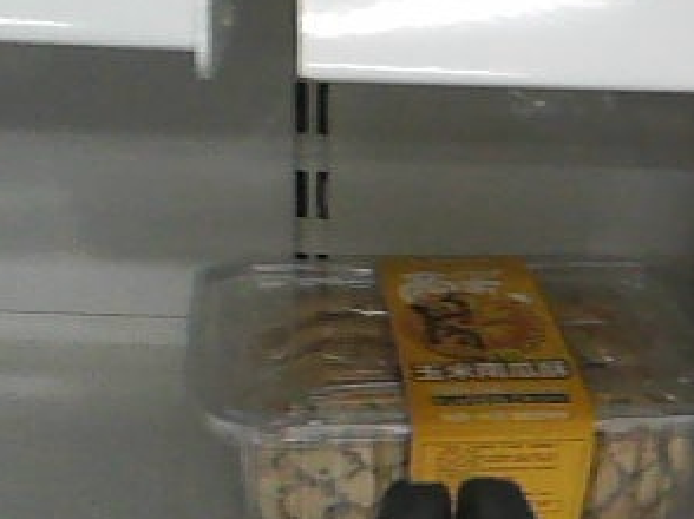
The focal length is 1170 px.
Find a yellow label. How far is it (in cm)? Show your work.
Pixel: (501, 404)
Edges: (411, 418), (586, 389)
Size in the image = √((586 - 411)² + (418 - 389)²) = 177 px
Real size ≈ 7.3 cm
Depth = focal length × real size / size in the image = 1170 × 7.3 / 177 = 48.3 cm
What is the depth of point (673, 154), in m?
0.633
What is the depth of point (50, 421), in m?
0.590
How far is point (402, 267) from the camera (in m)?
0.560
